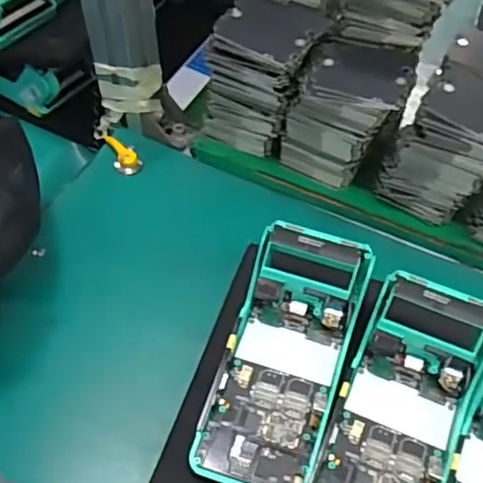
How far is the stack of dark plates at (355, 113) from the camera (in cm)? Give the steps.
Edges: (383, 46), (318, 182)
Real size ≈ 12.0 cm
Size in the image = √((383 - 318)² + (182 - 46)²) = 151 px
Focal length ≈ 560 px
Distance = focal length × real size / size in the image = 560 × 12.0 / 151 = 44.5 cm
